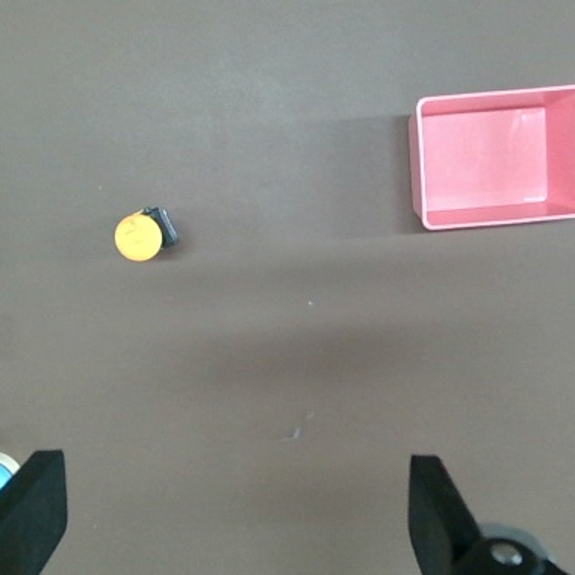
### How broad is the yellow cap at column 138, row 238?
roughly 39 mm

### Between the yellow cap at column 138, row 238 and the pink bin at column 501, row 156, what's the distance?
roughly 343 mm

